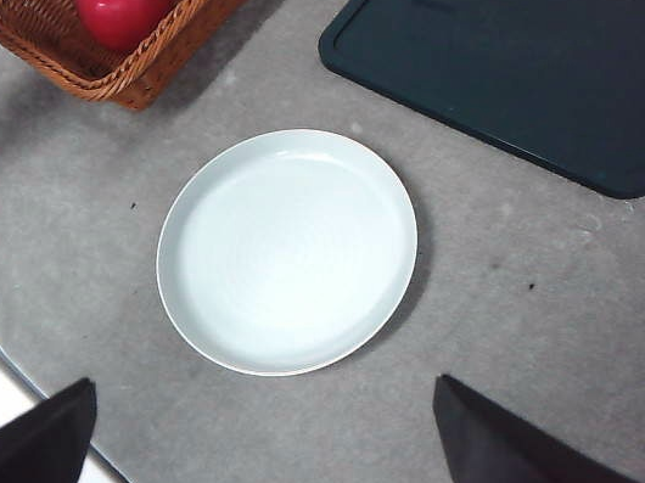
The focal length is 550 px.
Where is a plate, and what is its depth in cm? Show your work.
Location: (286, 250)
Endpoints: (166, 313), (407, 193)
Apparent span = sqrt((407 - 166)^2 + (313 - 193)^2) = 269 px
Actual span: about 18.6 cm
Distance = focal length * actual span / apparent span = 550 * 18.6 / 269 = 38.0 cm
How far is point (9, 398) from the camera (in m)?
0.414
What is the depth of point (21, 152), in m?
0.508
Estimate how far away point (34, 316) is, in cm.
43.6
